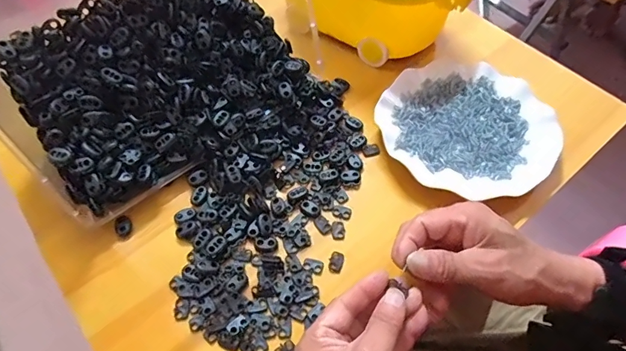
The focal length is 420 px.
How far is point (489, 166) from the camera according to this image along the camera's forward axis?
0.433 m

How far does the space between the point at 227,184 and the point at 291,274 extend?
111mm

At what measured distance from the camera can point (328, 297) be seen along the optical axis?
0.370 metres

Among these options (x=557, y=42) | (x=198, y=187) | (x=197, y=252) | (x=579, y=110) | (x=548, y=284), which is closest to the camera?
(x=548, y=284)

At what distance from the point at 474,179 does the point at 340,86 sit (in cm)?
18.7

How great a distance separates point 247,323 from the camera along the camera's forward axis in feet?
1.161

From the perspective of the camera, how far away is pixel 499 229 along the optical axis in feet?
1.036

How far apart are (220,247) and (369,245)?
0.139m

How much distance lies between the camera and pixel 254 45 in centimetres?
47.3

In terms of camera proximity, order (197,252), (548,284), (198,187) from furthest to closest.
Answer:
(198,187) → (197,252) → (548,284)

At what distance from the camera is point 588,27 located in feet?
4.116

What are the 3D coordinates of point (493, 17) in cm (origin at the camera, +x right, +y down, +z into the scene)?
(55.3, -48.5, 128.8)

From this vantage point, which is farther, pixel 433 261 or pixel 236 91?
pixel 236 91

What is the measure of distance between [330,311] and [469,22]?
451 mm

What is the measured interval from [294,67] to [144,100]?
16.0 cm

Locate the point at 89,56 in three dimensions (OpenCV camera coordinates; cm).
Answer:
(-21.9, -11.7, 41.3)

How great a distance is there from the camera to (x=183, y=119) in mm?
426

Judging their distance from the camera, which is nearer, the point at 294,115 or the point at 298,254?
the point at 298,254

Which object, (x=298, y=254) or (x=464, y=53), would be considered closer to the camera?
(x=298, y=254)

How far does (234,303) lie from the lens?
0.362 metres

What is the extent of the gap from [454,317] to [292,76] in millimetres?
304

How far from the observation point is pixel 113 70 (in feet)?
1.358

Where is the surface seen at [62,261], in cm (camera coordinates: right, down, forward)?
(-22.9, 7.9, 38.5)
